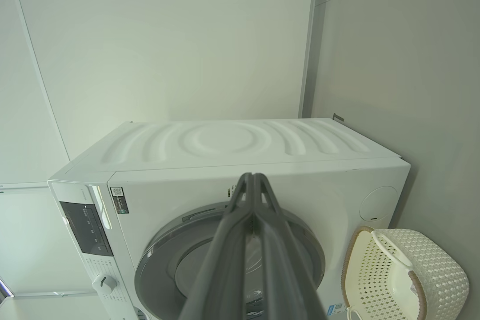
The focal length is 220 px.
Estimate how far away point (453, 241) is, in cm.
43.6
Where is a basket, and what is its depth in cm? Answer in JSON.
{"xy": [402, 266], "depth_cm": 41.8}
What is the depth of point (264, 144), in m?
0.600
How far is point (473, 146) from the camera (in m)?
0.396
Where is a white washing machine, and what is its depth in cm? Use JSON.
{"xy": [144, 189], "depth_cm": 43.2}
